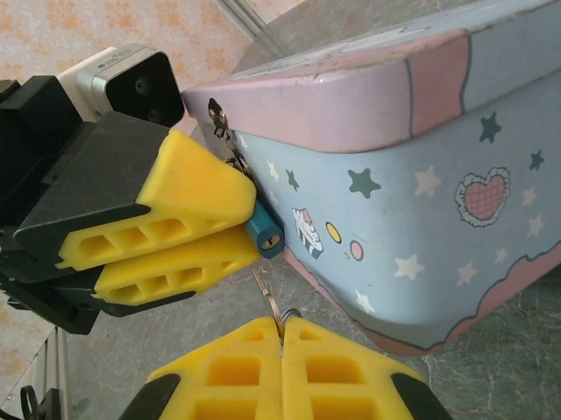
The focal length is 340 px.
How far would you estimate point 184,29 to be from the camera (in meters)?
0.707

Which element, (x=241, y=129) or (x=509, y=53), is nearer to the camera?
(x=509, y=53)

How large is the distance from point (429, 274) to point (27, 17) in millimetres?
747

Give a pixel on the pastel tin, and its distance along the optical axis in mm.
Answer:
[421, 175], 67 mm

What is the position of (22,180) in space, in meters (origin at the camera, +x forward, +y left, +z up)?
(0.118, 0.091, 0.009)

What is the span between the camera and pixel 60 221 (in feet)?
0.318

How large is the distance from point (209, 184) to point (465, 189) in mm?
79

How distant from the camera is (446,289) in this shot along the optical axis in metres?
0.080

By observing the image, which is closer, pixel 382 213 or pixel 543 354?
pixel 382 213

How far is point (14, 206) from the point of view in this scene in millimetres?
114

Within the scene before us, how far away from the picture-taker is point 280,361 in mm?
69

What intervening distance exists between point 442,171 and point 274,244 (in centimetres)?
7.5

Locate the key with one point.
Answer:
[273,305]

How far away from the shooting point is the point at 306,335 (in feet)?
0.271

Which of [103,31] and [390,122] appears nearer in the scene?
[390,122]

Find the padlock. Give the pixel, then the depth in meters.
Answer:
(264, 231), 0.122 meters

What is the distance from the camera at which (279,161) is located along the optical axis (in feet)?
0.331

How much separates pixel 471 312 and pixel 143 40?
0.753 m

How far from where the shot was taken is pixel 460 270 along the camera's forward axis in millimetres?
79

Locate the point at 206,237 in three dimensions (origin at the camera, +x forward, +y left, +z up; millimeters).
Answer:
(131, 30, -12)
